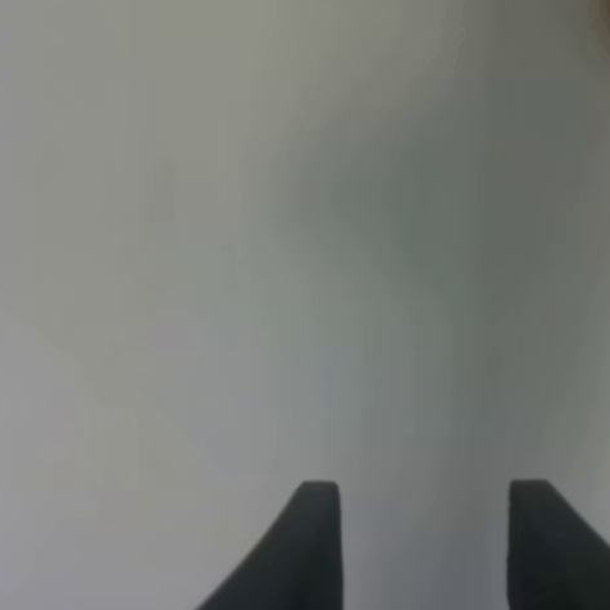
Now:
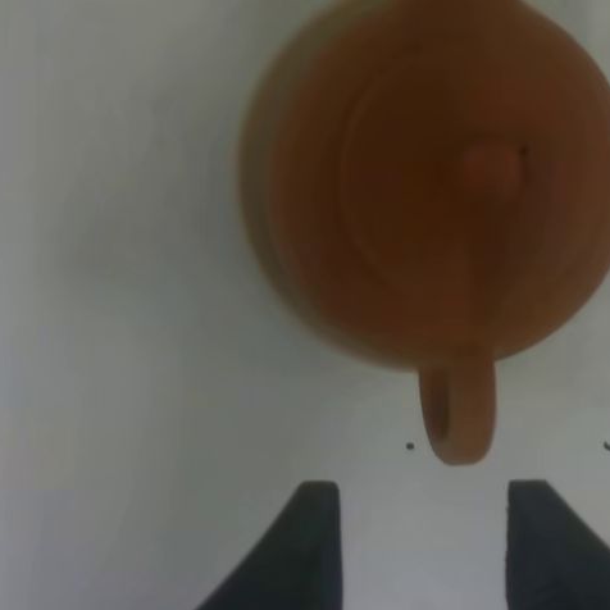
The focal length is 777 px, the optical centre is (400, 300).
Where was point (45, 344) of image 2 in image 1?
[403, 139]
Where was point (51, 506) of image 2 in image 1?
[412, 263]
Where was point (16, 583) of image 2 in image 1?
[388, 321]
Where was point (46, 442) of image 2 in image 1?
[407, 214]
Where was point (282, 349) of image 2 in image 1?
[585, 132]
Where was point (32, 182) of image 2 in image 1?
[390, 15]
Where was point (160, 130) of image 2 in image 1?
out of view
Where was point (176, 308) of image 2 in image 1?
[499, 104]
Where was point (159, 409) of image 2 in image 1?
[488, 186]
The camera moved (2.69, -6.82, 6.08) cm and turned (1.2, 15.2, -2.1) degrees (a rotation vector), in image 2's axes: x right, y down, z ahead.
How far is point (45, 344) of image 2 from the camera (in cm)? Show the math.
Same point in image 1: (403, 139)
Lens distortion: small
With the camera's turn undone = (403, 139) rotated by (-1.2, -15.2, 2.1) degrees = (198, 147)
Parallax in y = 147 - 344 = -197 px
Pixels from centre = 147 - 300 = -153 px
Depth = (focal length · move down - pixels from centre · move ahead) / parallax = (777 · (-6.82) - (-153) · 6.08) / (-197) = (-5299.14 - (-930.24)) / (-197) = -4368.9 / (-197) = 22.2 cm
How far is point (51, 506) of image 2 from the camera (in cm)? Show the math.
Same point in image 1: (412, 263)
Lens distortion: small
With the camera's turn undone = (412, 263) rotated by (-1.2, -15.2, 2.1) degrees = (203, 275)
Parallax in y = 275 - 506 = -231 px
Pixels from centre = 275 - 300 = -25 px
Depth = (focal length · move down - pixels from centre · move ahead) / parallax = (777 · (-6.82) - (-25) · 6.08) / (-231) = (-5299.14 - (-152)) / (-231) = -5147.14 / (-231) = 22.3 cm
